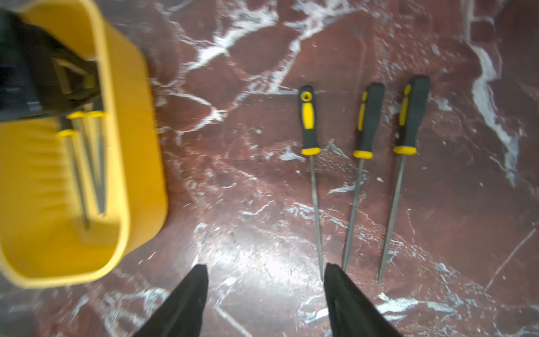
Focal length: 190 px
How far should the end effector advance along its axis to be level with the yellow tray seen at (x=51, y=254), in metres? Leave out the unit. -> 0.081
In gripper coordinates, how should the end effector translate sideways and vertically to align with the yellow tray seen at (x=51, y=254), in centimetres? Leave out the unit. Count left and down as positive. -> [23.6, 8.6]
